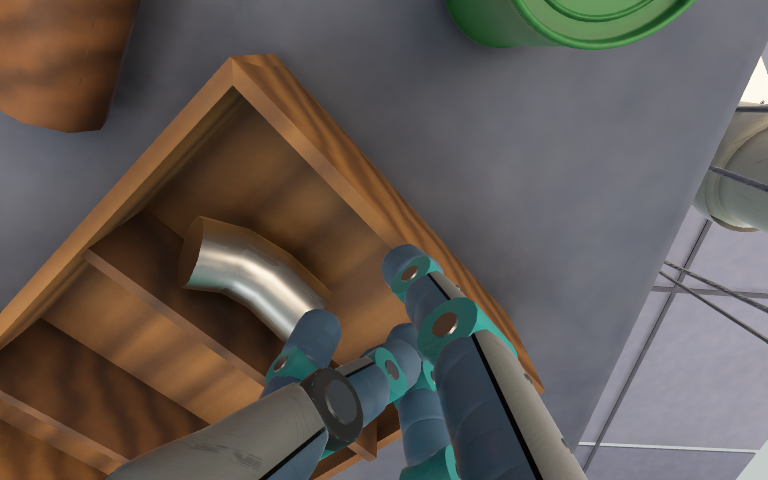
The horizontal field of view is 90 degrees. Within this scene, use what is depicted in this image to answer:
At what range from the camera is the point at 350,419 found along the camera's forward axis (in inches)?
2.90

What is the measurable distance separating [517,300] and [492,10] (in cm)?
17.2

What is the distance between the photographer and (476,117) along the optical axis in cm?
19.3

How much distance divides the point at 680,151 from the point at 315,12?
0.20 meters

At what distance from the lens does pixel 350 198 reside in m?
0.15

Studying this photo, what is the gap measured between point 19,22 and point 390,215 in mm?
145

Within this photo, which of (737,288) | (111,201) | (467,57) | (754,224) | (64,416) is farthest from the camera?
(737,288)

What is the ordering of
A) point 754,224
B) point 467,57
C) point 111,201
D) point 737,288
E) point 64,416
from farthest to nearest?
point 737,288 → point 754,224 → point 64,416 → point 467,57 → point 111,201

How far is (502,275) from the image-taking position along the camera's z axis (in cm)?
23.4

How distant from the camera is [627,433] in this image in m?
1.53

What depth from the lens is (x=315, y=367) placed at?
0.12m

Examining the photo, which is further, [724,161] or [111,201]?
[724,161]

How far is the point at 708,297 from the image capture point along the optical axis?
124.4cm

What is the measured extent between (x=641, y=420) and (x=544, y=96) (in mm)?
1776

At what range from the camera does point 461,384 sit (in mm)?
62

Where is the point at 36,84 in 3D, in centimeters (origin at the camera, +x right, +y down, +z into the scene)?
(-12.8, -5.7, 14.3)

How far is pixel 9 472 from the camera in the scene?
26.5cm

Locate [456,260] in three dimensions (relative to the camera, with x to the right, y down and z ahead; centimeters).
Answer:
(4.1, 1.2, 22.2)

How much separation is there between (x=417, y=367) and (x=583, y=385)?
21.9 centimetres

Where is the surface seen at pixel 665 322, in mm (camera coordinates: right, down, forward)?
(934, 274, 1287)

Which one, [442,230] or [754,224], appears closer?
[442,230]

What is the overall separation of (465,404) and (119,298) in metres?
0.24
